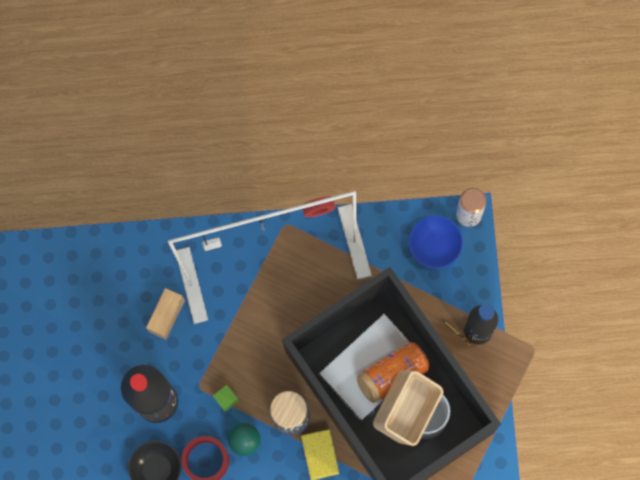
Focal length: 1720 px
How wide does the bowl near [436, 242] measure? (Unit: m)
~0.11 m
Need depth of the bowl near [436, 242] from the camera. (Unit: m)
~3.60 m
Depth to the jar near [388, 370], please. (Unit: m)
~3.41 m
